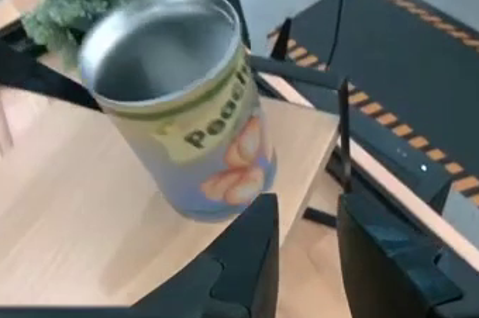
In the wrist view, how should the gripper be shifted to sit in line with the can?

left by 40 millimeters, then up by 0 millimeters

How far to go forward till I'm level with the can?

68 millimeters

